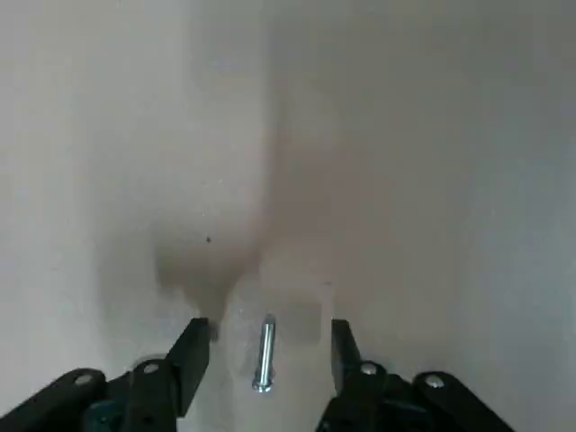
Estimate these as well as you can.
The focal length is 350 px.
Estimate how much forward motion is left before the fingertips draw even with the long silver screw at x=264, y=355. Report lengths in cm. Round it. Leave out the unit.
1
